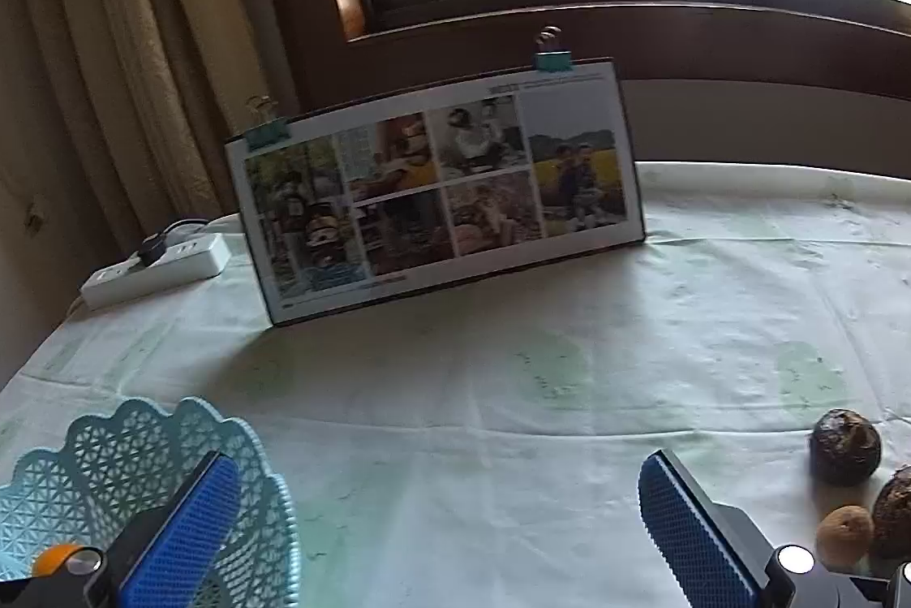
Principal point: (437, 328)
> Identify the white power strip and give its position relative to the camera as x, y, z in centimeters, using the axes x forward, y left, z up.
(45.8, 28.7, 4.6)
